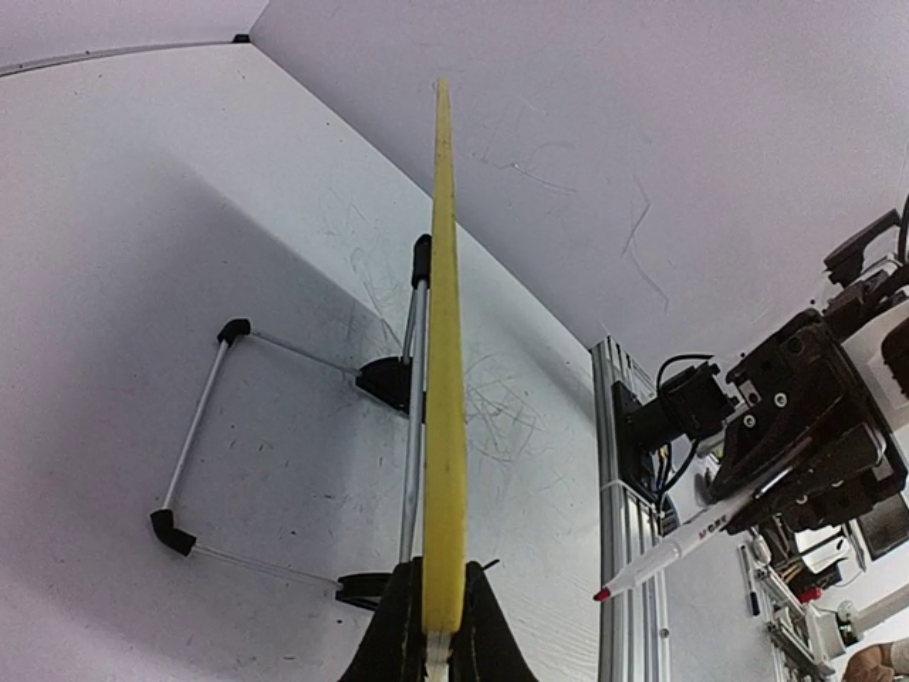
### How far does the marker at (705,524) sit from the gripper fingertips in inches?
4.1 in

